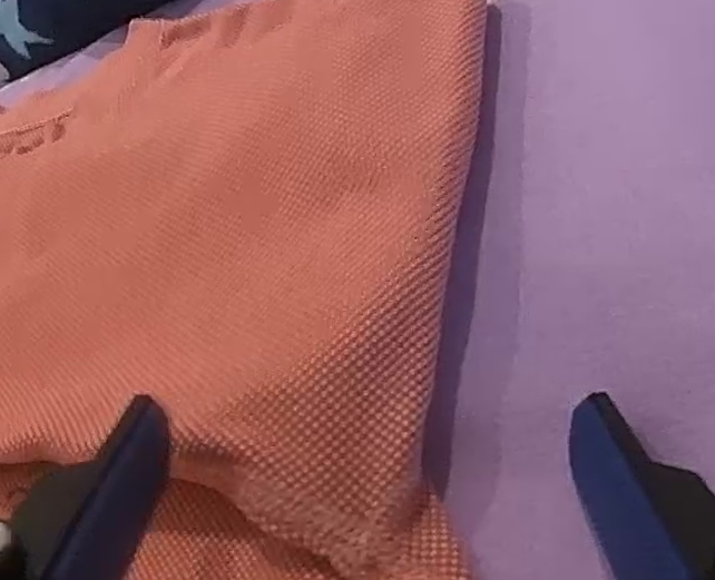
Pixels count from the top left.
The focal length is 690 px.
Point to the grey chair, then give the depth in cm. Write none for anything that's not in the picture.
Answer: none
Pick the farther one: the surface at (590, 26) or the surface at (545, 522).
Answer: surface at (590, 26)
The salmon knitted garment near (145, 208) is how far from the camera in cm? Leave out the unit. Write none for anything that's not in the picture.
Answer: 19.3
